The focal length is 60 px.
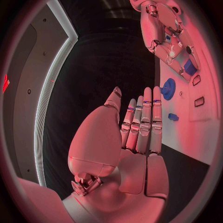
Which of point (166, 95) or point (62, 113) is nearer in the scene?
point (166, 95)

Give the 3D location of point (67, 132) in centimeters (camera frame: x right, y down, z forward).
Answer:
(-60.5, 22.3, 68.9)

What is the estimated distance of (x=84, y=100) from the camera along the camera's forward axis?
69.0 cm

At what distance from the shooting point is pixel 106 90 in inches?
25.00

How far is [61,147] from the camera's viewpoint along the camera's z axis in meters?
0.681

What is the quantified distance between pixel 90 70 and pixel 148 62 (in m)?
0.717

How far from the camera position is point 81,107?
68.4cm

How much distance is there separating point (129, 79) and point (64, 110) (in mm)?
919

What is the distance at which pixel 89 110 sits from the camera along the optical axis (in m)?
0.653

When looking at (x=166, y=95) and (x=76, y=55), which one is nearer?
(x=166, y=95)

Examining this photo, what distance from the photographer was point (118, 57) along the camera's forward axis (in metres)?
0.659

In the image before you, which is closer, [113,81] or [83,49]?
[113,81]

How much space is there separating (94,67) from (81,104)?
0.409 m

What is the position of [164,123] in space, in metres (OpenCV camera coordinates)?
(0.167, 0.030, 0.162)

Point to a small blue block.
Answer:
(172, 116)

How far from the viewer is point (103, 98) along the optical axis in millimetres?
630

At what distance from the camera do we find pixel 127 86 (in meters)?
0.588

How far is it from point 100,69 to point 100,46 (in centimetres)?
41.0
